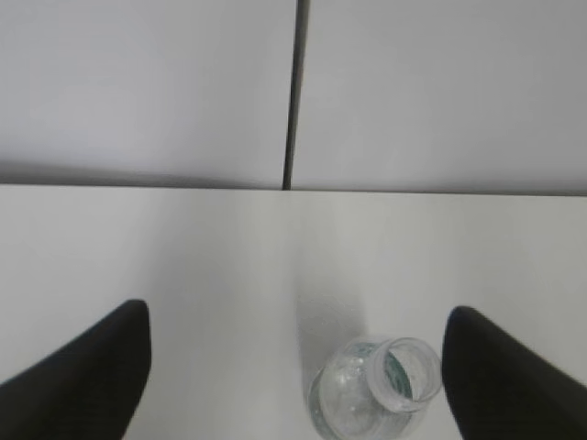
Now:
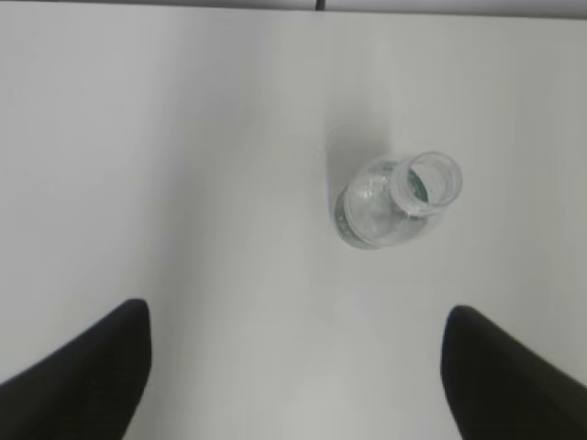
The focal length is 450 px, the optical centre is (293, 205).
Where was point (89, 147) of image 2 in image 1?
[38, 333]
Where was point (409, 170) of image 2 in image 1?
[387, 353]
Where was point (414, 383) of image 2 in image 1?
out of view
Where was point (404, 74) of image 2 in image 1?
[372, 248]
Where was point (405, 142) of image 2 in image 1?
[380, 317]
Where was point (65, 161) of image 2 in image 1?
[9, 350]
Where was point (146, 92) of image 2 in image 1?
[109, 271]
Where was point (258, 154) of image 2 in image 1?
[224, 334]
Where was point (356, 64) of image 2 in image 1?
[324, 239]
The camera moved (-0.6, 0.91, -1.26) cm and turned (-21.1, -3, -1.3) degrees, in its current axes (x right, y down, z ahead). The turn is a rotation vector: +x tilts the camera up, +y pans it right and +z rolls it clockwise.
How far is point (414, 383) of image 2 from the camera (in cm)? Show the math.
Same point in image 1: out of view, so can't triangulate
Depth ≈ 37.4 cm
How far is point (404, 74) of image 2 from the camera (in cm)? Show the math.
Same point in image 1: (372, 248)
Lens distortion: small
Without the rotation = (372, 248) rotated by (21.1, 3, 1.3) degrees = (401, 81)
Shift in y = 81 - 74 = 7 px, too small to triangulate
Depth ≈ 41.9 cm
